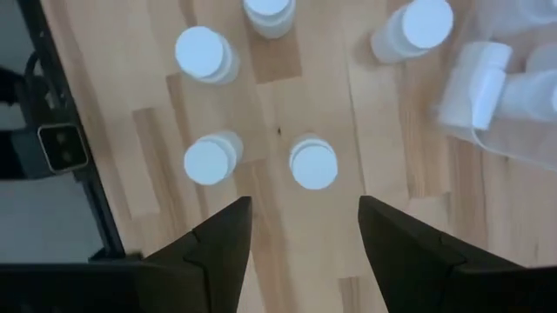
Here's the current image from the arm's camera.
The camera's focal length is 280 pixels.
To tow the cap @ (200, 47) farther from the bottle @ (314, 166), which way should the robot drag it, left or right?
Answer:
left
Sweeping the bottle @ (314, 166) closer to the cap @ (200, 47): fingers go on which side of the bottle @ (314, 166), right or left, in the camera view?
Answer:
right
